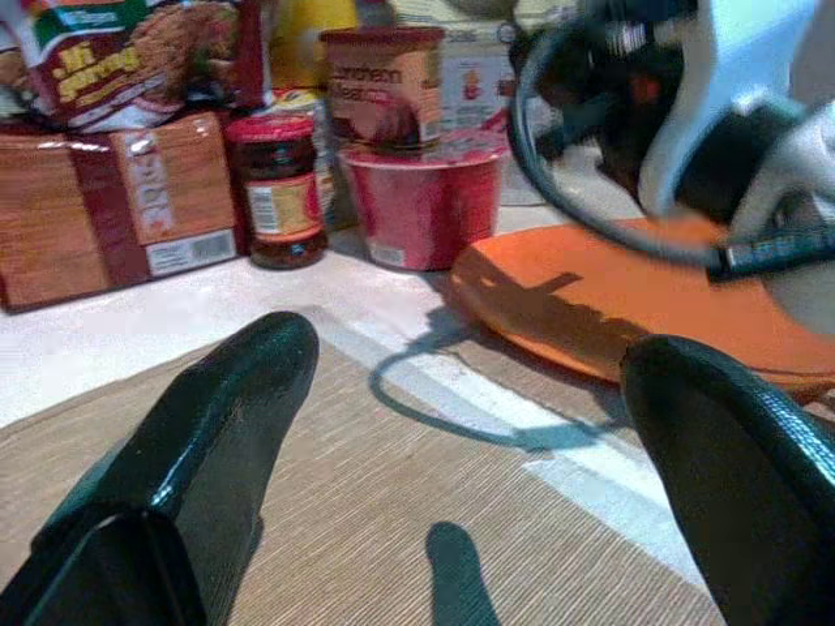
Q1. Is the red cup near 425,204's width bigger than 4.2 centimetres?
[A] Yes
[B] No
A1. [A] Yes

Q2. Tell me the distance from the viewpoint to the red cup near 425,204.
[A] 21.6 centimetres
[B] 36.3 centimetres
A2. [B] 36.3 centimetres

